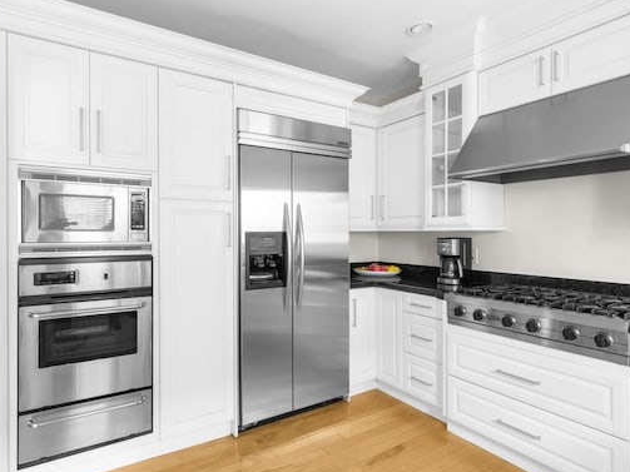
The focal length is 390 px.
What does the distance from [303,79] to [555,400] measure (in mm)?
2513

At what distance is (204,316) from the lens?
2.49 m

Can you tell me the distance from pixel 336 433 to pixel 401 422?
1.65 feet

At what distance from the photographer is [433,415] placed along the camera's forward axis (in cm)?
296

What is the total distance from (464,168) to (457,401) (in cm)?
155

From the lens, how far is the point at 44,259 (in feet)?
6.44

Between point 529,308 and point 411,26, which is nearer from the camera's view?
point 529,308

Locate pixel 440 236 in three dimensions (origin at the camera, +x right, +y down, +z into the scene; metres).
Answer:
(1.11, 0.00, 3.59)

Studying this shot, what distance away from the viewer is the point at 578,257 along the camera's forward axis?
2.64 meters

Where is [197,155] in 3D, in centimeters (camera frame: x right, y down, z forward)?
(-75, -51, 246)

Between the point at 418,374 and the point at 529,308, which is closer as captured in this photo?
the point at 529,308

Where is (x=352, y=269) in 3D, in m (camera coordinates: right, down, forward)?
(0.36, 0.33, 3.88)

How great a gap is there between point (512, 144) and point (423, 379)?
1.76m

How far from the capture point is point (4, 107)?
1871 millimetres

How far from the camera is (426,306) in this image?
296 centimetres

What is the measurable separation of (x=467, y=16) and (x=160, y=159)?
221 centimetres

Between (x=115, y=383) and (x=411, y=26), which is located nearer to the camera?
(x=115, y=383)

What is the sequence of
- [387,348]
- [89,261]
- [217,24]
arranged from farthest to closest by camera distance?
1. [387,348]
2. [217,24]
3. [89,261]

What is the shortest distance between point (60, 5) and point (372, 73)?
2.46 metres

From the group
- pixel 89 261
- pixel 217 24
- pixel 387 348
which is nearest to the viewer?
pixel 89 261

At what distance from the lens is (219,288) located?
8.39ft

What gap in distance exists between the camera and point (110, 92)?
85.0 inches

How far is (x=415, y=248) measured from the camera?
3.80 metres
